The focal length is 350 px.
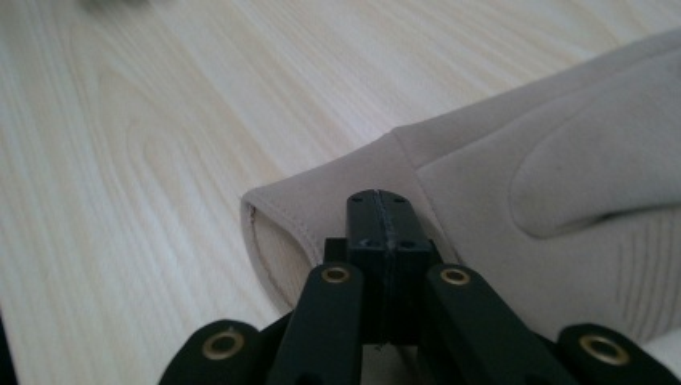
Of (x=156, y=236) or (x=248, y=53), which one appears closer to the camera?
(x=156, y=236)

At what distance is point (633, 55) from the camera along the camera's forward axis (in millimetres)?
119

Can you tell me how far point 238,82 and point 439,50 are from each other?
8.7 centimetres

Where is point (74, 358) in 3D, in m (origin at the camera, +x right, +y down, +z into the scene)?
(-0.088, 0.055, 0.115)

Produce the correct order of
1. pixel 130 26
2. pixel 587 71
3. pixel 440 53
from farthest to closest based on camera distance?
1. pixel 130 26
2. pixel 440 53
3. pixel 587 71

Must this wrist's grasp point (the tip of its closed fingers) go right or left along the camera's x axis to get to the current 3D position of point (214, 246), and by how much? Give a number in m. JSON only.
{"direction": "left", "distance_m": 0.054}

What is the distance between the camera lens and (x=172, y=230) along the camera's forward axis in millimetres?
129

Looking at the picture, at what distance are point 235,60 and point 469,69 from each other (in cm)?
10.2

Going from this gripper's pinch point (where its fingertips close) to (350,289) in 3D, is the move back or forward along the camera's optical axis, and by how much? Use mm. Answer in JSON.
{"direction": "back", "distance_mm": 47}

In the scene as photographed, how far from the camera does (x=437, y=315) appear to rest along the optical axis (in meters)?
0.063

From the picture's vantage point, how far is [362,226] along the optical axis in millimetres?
83

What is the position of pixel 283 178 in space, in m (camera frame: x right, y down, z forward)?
(-0.020, -0.005, 0.126)

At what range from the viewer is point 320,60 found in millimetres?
152

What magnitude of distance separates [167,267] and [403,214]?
8.7 centimetres

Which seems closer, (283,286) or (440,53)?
(283,286)

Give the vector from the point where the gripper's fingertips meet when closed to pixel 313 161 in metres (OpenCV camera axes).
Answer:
(-0.019, -0.018, 0.019)

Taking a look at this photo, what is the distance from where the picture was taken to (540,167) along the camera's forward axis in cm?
10.4

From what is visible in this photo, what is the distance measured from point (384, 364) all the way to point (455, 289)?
32 millimetres

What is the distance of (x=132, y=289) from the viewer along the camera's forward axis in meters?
0.122

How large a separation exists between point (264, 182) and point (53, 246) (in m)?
0.085

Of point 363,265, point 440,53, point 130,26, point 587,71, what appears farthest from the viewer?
point 130,26

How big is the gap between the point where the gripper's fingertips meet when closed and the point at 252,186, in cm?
4.7

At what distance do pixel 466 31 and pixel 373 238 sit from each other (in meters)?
0.115

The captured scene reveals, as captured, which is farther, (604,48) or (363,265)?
(604,48)

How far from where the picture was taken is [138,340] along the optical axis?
114mm

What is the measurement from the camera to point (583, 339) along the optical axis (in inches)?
2.19

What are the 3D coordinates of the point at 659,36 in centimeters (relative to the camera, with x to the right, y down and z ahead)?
(11.8, -5.8, 12.8)
